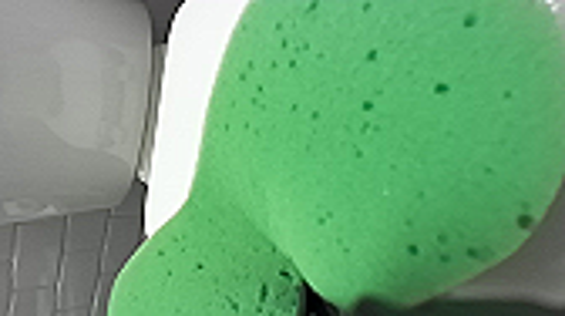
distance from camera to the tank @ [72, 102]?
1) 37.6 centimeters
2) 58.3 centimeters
1
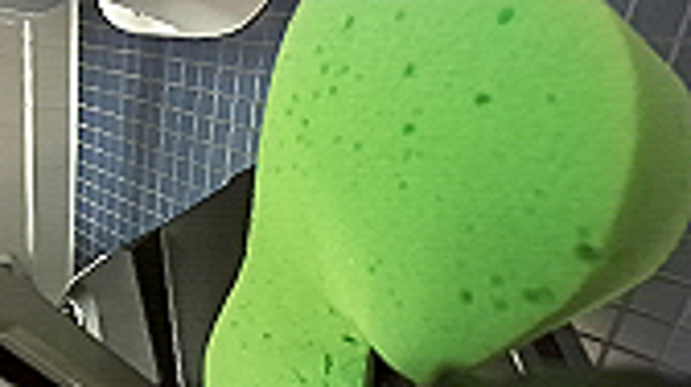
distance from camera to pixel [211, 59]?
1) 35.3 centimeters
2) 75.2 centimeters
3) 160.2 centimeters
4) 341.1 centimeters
2
